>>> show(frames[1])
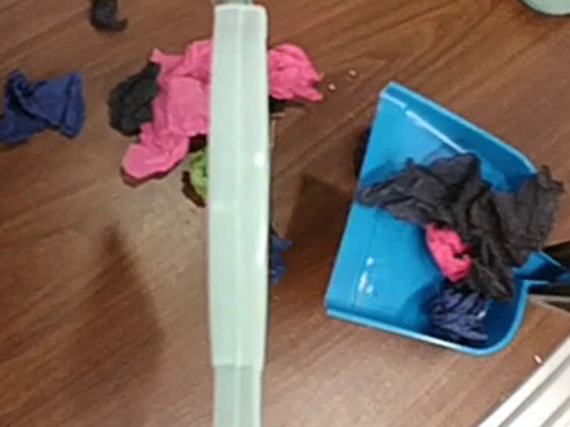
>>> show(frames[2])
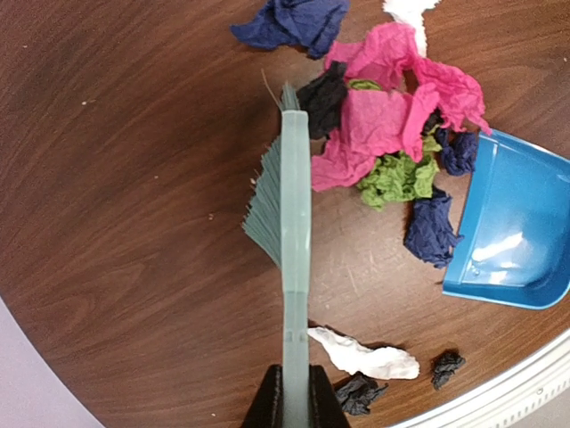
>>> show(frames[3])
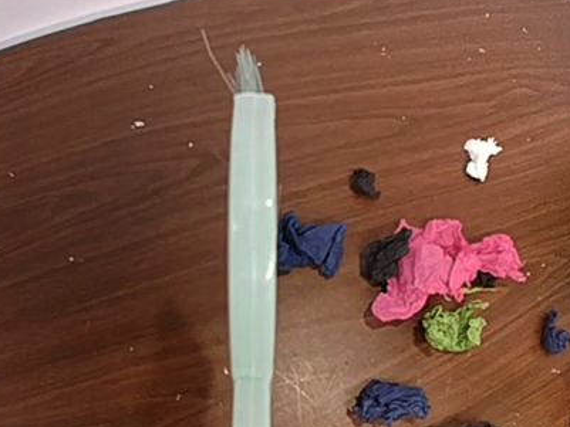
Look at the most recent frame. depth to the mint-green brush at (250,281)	99 mm
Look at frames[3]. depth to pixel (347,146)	437 mm
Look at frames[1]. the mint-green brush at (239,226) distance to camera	96 mm
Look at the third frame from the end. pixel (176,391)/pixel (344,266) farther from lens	Pixel (176,391)
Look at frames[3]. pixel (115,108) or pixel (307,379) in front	Pixel (307,379)
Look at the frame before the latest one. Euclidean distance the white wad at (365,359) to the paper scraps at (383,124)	180 mm
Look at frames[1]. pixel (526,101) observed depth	498 mm
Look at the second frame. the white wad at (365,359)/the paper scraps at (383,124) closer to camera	The paper scraps
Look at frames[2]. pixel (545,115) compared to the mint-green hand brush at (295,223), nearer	The mint-green hand brush at (295,223)
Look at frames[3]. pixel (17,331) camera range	321 mm
